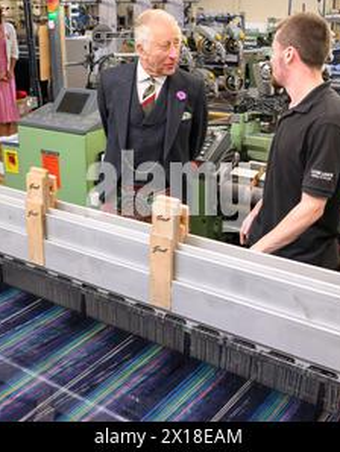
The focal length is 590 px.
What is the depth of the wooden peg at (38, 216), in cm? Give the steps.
Opposite edges: (40, 167), (40, 265)
True size ≈ 27.5 cm
Size in pixels = 265 − 167 = 98 px
Depth = focal length × true size / size in pixels = 590 × 27.5 / 98 = 165.6 cm
